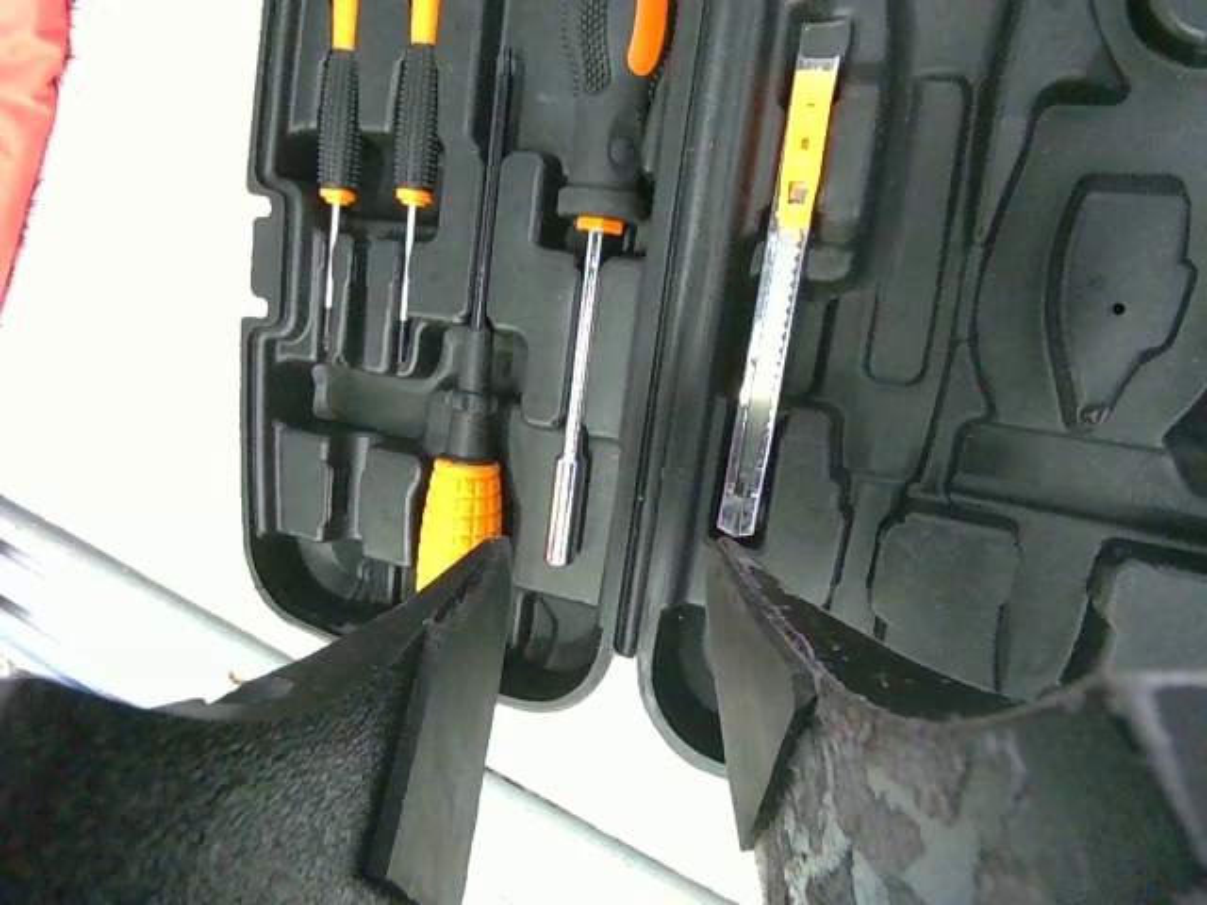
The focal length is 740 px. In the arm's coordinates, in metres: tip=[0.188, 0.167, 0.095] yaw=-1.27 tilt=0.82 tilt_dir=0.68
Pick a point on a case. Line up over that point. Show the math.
Case: at (987, 498)
Going straight down, the gripper lands at: (687, 504)
Offset right in the picture ≈ 0.076 m
Offset up in the picture ≈ 0.004 m
Picture right, in the arm's axes = (cos(yaw), sin(yaw)) = (cos(-1.27), sin(-1.27)) = (0.296, -0.955)
Picture up, in the arm's axes = (-sin(yaw), cos(yaw)) = (0.955, 0.296)
Move = offset right × picture right + offset up × picture up = 0.076 × (0.296, -0.955) + 0.004 × (0.955, 0.296) = (0.026, -0.071) m
Goal = tip + move = (0.188, 0.167) + (0.026, -0.071) = (0.214, 0.096) m
Length of the move = √(0.026² + (-0.071)²) = 0.076 m
Lined up already (within 0.02 m)? 0.076 ≥ 0.02, so no
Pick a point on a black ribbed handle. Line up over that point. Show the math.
Black ribbed handle: at (336, 108)
Going straight down, the gripper lands at: (687, 504)
Offset right in the picture ≈ -0.117 m
Offset up in the picture ≈ 0.120 m
Picture right, in the arm's axes = (cos(yaw), sin(yaw)) = (cos(-1.27), sin(-1.27)) = (0.296, -0.955)
Picture up, in the arm's axes = (-sin(yaw), cos(yaw)) = (0.955, 0.296)
Move = offset right × picture right + offset up × picture up = -0.117 × (0.296, -0.955) + 0.120 × (0.955, 0.296) = (0.080, 0.147) m
Goal = tip + move = (0.188, 0.167) + (0.080, 0.147) = (0.268, 0.314) m
Length of the move = √(0.080² + 0.147²) = 0.167 m
Lined up already (within 0.02 m)? 0.167 ≥ 0.02, so no
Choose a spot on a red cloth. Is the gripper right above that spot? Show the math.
Red cloth: at (40, 38)
Going straight down, the gripper lands at: (687, 504)
Offset right in the picture ≈ -0.277 m
Offset up in the picture ≈ 0.171 m
Picture right, in the arm's axes = (cos(yaw), sin(yaw)) = (cos(-1.27), sin(-1.27)) = (0.296, -0.955)
Picture up, in the arm's axes = (-sin(yaw), cos(yaw)) = (0.955, 0.296)
Move = offset right × picture right + offset up × picture up = -0.277 × (0.296, -0.955) + 0.171 × (0.955, 0.296) = (0.081, 0.315) m
Goal = tip + move = (0.188, 0.167) + (0.081, 0.315) = (0.269, 0.482) m
Length of the move = √(0.081² + 0.315²) = 0.325 m
Lined up (within 0.02 m)? 0.325 ≥ 0.02, so no
